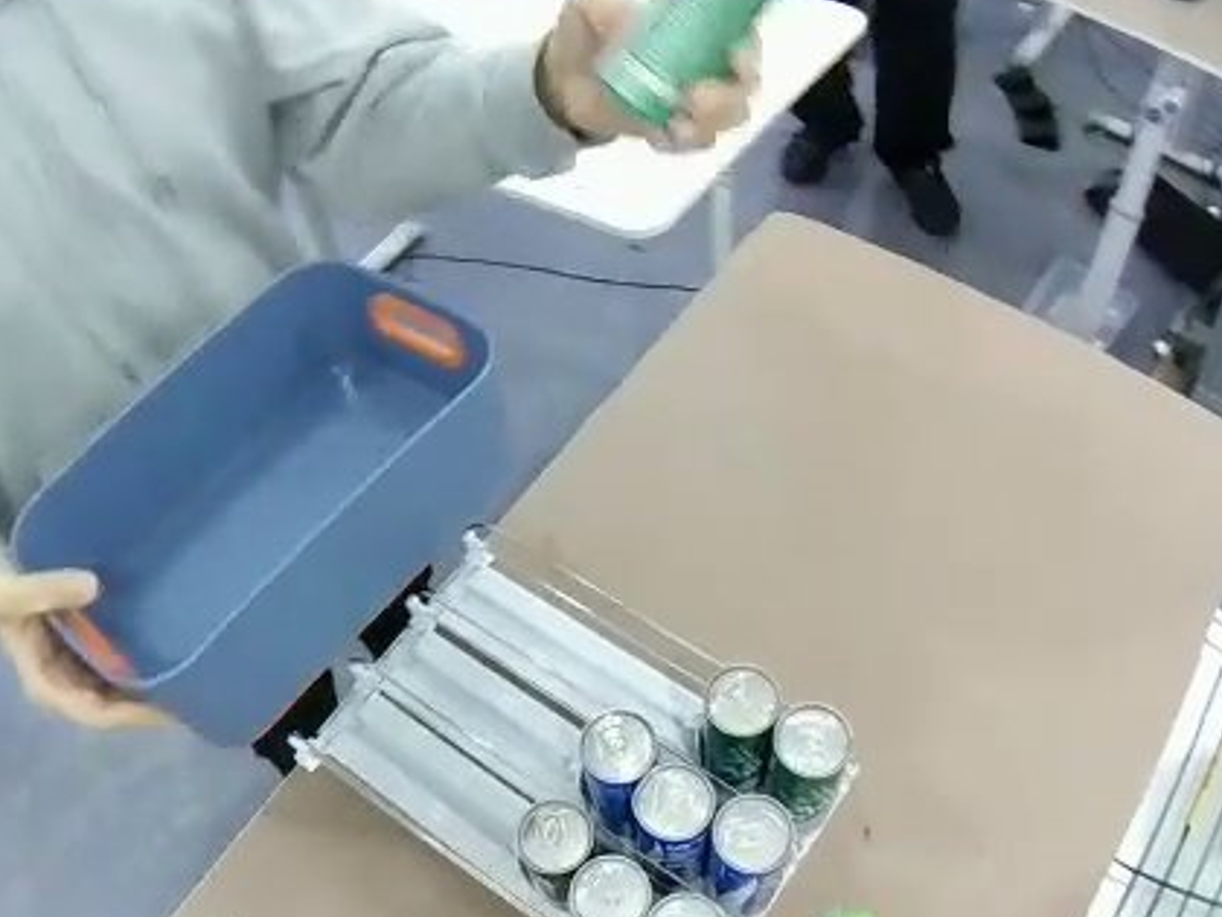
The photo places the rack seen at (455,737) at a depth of 837 mm.
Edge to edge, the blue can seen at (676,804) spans 46 mm.
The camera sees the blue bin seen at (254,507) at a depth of 744 mm.
